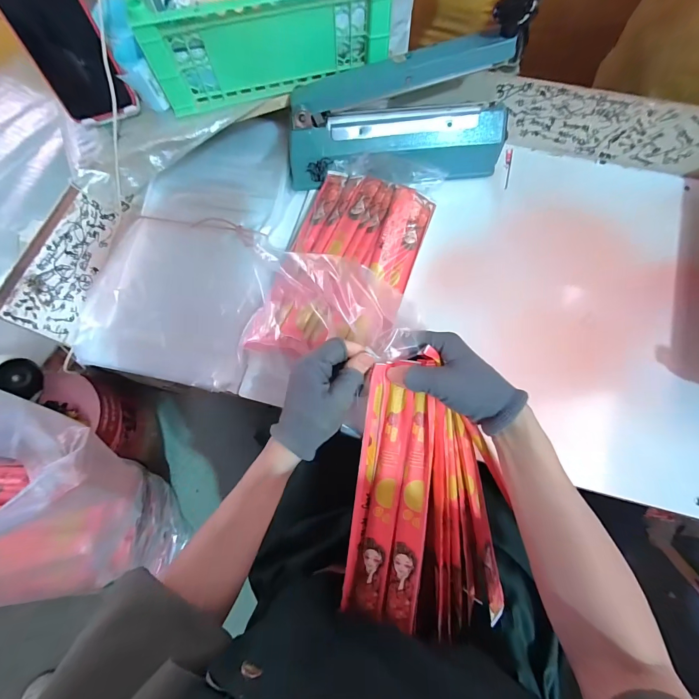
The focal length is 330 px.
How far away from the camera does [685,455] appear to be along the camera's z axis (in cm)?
39.6

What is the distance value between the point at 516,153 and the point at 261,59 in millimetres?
395

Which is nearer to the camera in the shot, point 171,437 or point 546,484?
point 546,484

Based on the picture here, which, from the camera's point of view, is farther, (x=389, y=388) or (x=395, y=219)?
(x=395, y=219)

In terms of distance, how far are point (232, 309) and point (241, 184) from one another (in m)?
0.203

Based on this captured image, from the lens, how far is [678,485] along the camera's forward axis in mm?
390

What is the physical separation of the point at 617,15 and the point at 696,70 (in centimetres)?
37.0

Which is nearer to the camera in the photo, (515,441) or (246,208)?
(515,441)

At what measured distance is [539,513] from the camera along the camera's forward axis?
10.85 inches

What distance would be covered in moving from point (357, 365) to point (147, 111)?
43.4cm

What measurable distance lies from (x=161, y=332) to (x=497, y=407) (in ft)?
1.364

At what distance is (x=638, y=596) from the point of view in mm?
251

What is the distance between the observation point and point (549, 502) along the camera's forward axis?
0.271m

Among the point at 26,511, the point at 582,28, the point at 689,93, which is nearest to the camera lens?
the point at 26,511

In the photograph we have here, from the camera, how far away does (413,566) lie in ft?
1.029

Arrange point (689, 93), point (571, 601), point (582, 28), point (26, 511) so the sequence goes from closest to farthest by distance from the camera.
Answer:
point (571, 601)
point (26, 511)
point (689, 93)
point (582, 28)

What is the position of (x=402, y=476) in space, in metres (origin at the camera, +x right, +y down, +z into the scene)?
(0.052, 0.123, 0.320)

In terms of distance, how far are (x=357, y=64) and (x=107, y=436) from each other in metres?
0.782

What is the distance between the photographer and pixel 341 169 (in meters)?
0.475

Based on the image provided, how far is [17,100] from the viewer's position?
2.240 ft

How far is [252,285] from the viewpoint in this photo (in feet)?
1.461

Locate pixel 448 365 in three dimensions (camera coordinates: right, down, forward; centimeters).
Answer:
(8.8, 1.5, 29.5)

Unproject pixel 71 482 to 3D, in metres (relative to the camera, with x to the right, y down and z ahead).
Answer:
(-0.289, 0.138, 0.342)
